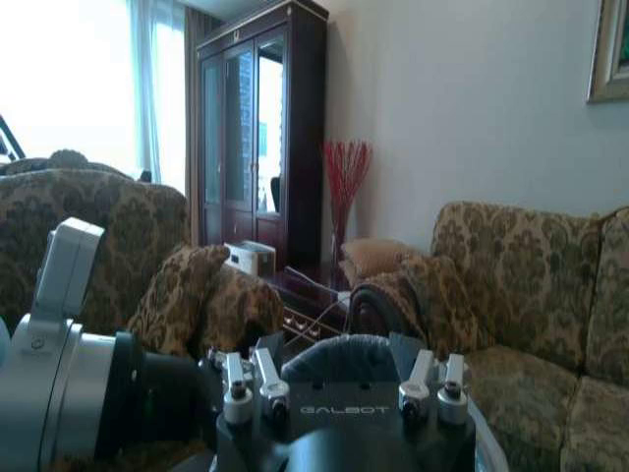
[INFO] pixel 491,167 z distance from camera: 77 in
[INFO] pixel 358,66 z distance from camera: 102 in
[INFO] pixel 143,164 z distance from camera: 136 in
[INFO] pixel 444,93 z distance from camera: 84 in
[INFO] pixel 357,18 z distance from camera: 101 in
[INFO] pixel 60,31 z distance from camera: 117 in
